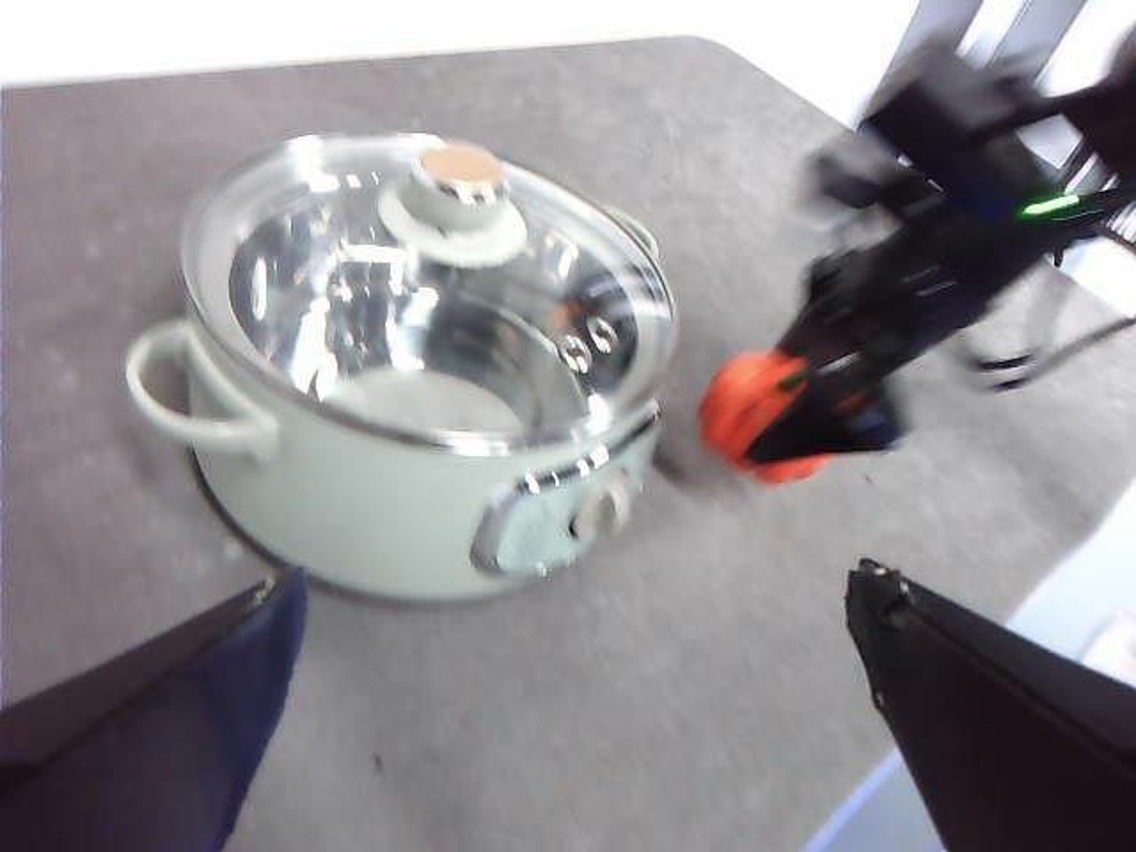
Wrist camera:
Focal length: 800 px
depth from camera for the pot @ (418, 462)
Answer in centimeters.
33.4 cm
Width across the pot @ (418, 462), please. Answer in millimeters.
235 mm
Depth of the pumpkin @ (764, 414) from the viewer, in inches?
18.2 in
